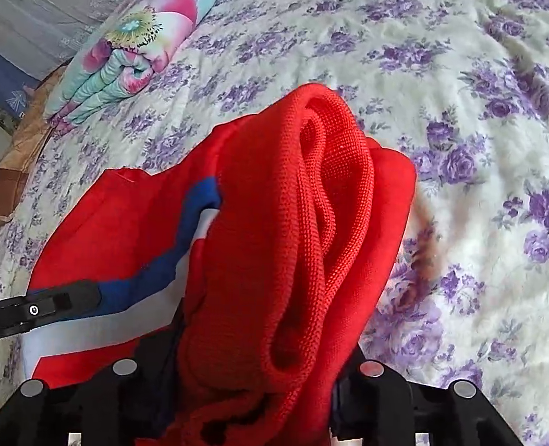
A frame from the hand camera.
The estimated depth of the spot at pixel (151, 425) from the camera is 62 millimetres.
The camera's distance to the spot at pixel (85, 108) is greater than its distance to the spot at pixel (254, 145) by 441 millimetres.
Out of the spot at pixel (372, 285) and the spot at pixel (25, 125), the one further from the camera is the spot at pixel (25, 125).
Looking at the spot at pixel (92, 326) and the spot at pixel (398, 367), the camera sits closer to the spot at pixel (398, 367).
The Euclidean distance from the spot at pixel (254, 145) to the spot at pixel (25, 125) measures 928 millimetres.
